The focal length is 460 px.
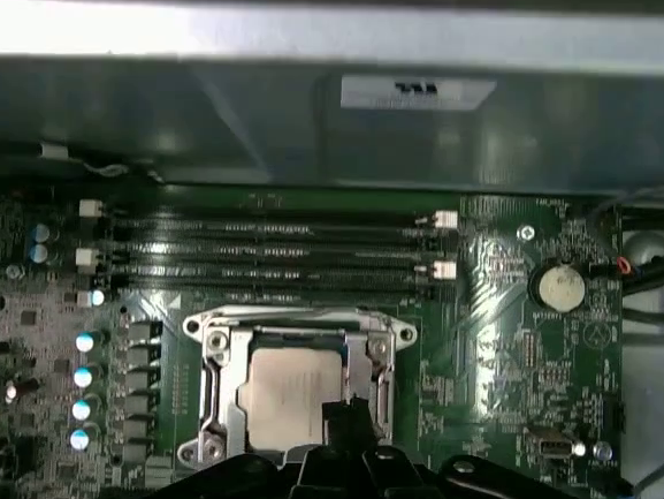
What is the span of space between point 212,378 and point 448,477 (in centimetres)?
11.9

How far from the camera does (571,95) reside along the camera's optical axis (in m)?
0.095

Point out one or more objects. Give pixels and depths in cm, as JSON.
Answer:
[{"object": "round coin battery", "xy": [561, 288], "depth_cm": 19.9}]

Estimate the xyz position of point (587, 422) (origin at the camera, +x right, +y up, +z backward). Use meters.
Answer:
(0.112, -0.076, -0.203)

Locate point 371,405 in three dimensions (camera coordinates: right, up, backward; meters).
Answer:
(0.016, -0.066, -0.194)

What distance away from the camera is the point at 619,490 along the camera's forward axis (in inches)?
7.46

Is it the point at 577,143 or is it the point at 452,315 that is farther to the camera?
the point at 452,315

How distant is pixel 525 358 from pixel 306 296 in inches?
3.94

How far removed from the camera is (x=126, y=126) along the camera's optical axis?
0.425 ft

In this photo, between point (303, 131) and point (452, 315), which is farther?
point (452, 315)

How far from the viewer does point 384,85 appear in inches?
3.63

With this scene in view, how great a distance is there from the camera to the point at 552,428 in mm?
201

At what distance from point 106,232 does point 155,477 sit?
109 mm

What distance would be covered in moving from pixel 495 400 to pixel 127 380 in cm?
16.0

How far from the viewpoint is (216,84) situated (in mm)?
95

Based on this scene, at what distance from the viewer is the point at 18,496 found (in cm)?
19.7

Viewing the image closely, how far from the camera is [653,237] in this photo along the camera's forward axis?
222 millimetres

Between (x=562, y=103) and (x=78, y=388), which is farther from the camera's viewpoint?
(x=78, y=388)
